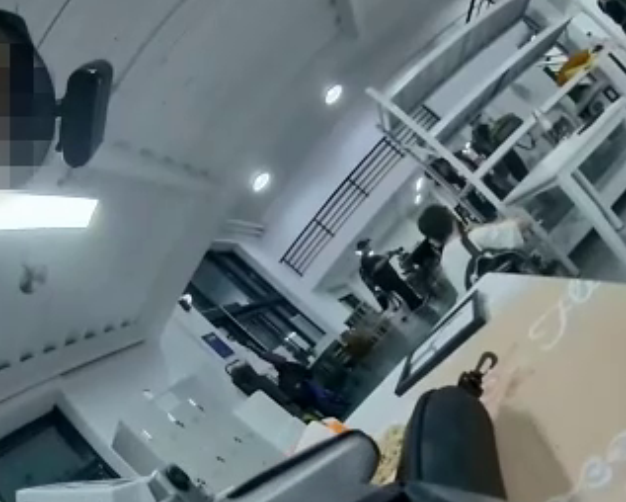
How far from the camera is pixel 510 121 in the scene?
194.8 cm

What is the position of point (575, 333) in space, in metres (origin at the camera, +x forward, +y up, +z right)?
(0.165, -0.054, 0.201)

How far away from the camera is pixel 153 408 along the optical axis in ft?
7.108

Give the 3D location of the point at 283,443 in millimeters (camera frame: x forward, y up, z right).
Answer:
(2497, -1768, -380)

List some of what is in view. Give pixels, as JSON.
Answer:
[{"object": "case", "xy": [455, 431]}]

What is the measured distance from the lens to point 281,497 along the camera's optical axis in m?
0.107

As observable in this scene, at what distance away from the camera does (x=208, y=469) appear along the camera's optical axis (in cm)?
190.7

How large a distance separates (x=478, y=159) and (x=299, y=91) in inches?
68.17

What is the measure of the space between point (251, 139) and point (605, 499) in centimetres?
319.7

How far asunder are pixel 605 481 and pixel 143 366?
11.894 feet

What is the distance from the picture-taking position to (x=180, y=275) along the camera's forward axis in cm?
318.5

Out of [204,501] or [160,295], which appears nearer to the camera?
[204,501]

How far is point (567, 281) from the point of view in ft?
0.766

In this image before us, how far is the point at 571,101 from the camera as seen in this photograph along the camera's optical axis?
1907mm

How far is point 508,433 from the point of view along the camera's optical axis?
5.90 inches

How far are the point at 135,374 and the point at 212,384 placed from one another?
0.826 meters

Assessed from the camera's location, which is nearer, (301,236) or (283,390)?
(283,390)

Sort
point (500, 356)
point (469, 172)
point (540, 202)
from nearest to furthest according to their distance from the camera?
point (500, 356), point (469, 172), point (540, 202)
